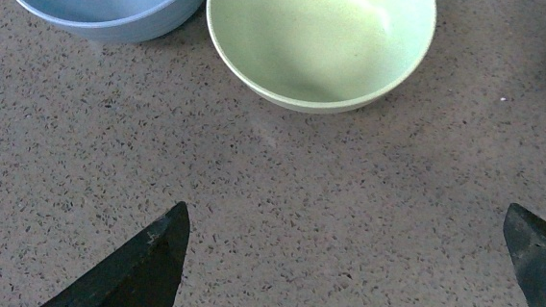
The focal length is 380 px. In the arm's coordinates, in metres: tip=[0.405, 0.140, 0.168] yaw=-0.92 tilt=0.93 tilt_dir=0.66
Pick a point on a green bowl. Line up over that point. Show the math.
Green bowl: at (321, 2)
Going straight down, the gripper lands at: (323, 258)
Offset right in the picture ≈ 0.000 m
Offset up in the picture ≈ 0.177 m
Picture right, in the arm's axes = (cos(yaw), sin(yaw)) = (cos(-0.92), sin(-0.92)) = (0.606, -0.796)
Picture up, in the arm's axes = (-sin(yaw), cos(yaw)) = (0.796, 0.606)
Move = offset right · picture right + offset up · picture up = 0.000 · (0.606, -0.796) + 0.177 · (0.796, 0.606) = (0.141, 0.107) m
Target = tip + move = (0.405, 0.140) + (0.141, 0.107) = (0.546, 0.247) m
Distance to move = √(0.141² + 0.107²) = 0.177 m
Lined up to begin with (within 0.02 m)? 0.177 ≥ 0.02, so no
